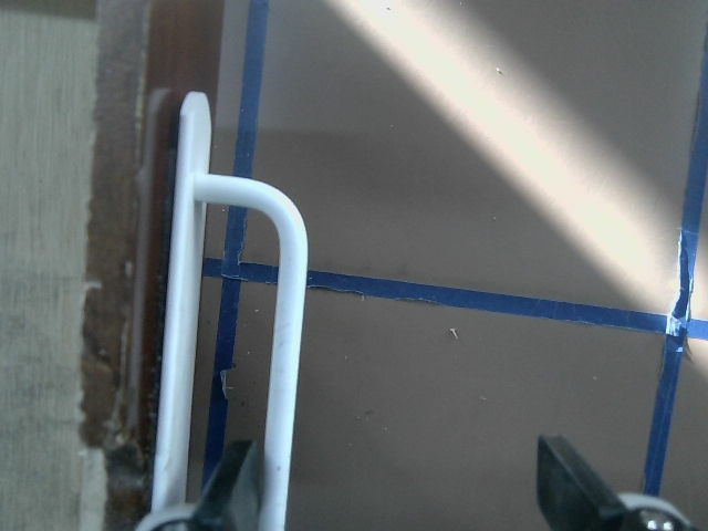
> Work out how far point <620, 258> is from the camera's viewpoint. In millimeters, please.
I'd say 268 mm.
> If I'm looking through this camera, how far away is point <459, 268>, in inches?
Its depth is about 10.7 in.
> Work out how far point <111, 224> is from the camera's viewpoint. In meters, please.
About 0.101 m from the camera.
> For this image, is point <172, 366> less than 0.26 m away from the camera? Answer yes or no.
yes
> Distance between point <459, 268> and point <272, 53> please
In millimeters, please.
My estimate is 150 mm.
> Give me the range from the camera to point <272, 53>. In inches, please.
I'd estimate 10.6 in.
